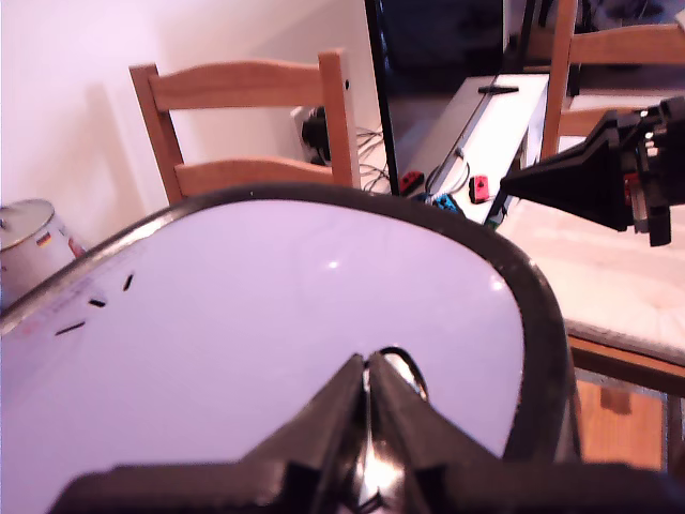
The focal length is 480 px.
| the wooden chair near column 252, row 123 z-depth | 98 centimeters |
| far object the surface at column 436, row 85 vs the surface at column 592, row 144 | the surface at column 436, row 85 |
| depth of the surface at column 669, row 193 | 30 centimeters |
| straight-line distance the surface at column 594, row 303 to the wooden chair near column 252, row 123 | 70 centimeters |
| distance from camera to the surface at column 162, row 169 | 74 centimeters |
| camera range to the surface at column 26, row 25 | 63 centimeters |
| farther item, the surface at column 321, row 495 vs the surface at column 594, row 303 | the surface at column 594, row 303 |
